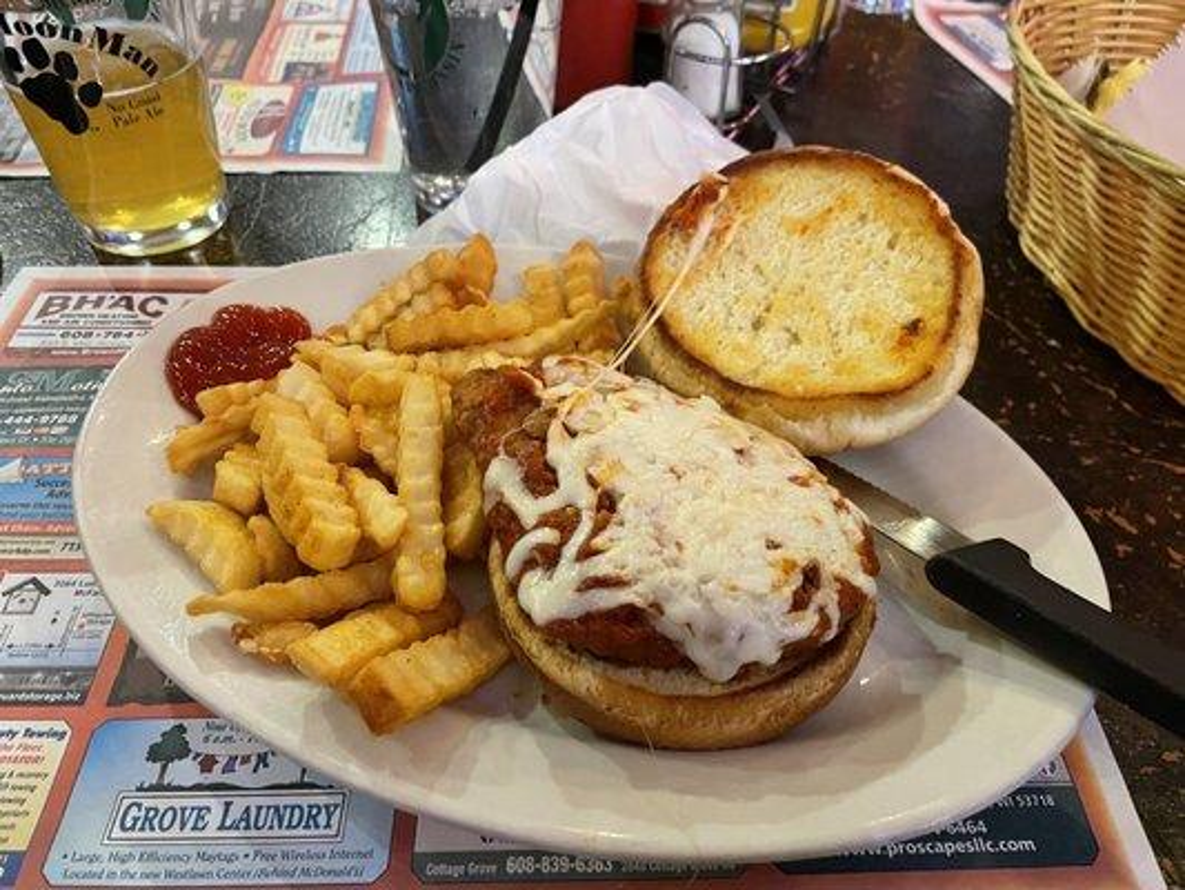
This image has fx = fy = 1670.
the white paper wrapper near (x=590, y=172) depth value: 678 millimeters
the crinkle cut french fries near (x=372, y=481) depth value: 505 millimeters
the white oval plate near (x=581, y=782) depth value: 445 millimeters
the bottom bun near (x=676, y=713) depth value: 456 millimeters
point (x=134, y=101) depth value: 647 millimeters
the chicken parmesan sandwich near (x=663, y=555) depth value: 455 millimeters
